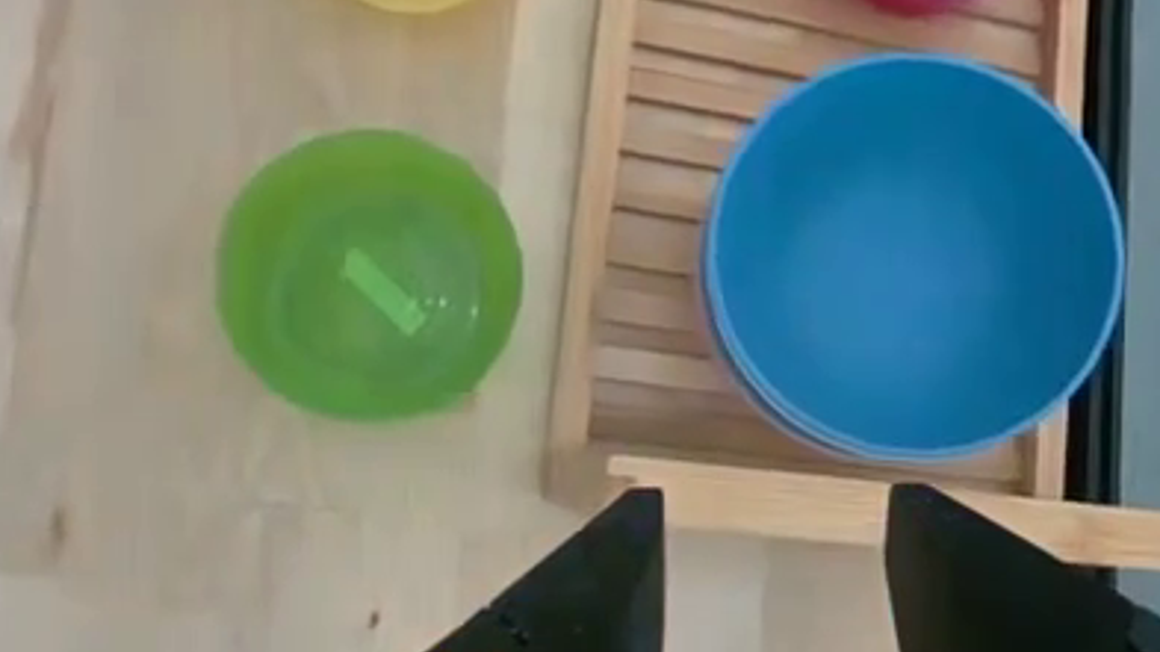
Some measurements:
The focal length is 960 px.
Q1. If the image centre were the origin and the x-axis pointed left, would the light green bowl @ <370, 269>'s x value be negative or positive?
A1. Positive

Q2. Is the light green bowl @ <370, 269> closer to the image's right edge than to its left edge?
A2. No

